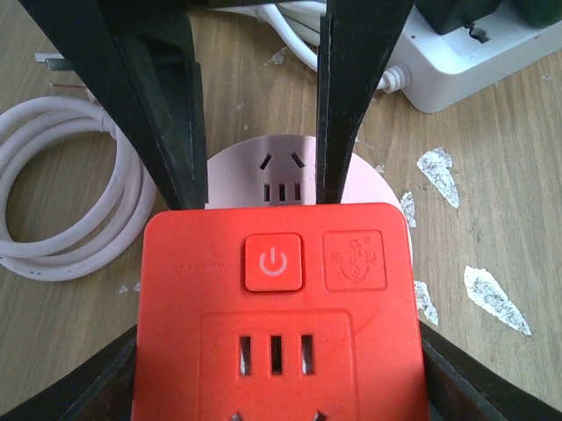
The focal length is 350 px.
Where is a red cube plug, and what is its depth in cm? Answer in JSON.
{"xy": [277, 307], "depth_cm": 7.1}
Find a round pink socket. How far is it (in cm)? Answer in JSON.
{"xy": [281, 167], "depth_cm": 15.3}
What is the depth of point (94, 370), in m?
0.064
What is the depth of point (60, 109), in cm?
19.1
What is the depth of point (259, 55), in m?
0.213
